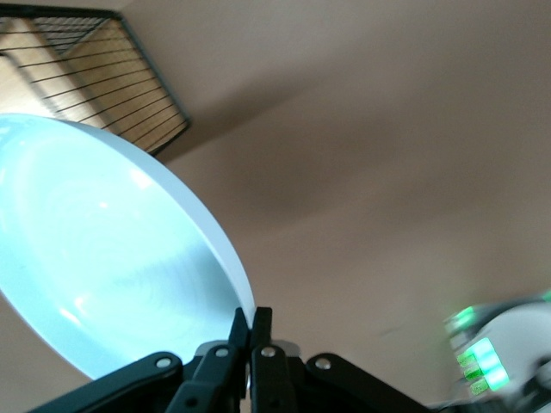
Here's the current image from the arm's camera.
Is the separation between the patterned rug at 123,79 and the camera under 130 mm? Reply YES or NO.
Not found
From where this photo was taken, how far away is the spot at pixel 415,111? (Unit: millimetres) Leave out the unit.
422
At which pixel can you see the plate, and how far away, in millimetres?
103,267, 192 mm
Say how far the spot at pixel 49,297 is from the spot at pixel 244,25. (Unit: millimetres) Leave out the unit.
348
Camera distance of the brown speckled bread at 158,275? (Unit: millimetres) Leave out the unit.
Not visible
